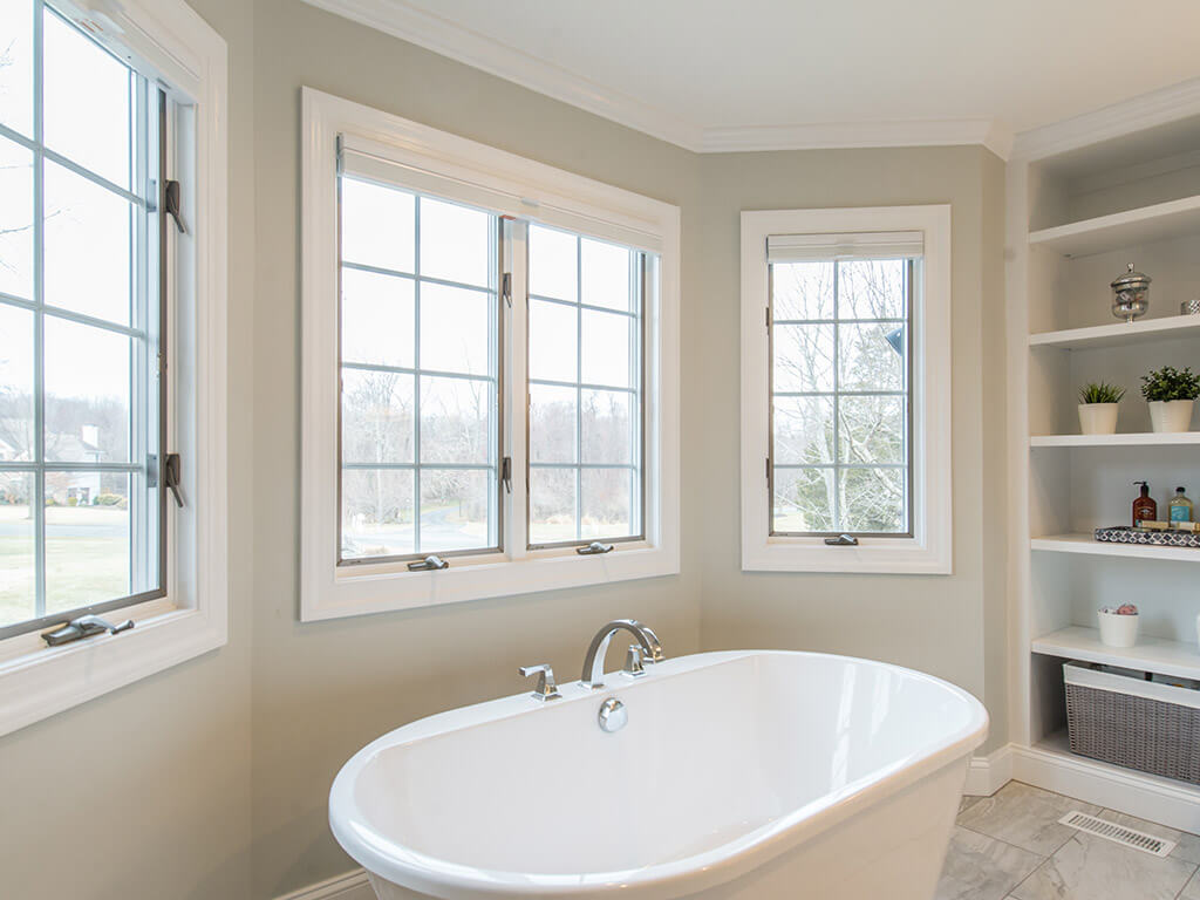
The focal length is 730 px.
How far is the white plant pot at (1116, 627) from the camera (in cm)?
277.1
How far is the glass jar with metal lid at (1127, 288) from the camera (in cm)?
275.4
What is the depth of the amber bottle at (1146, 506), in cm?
284.8
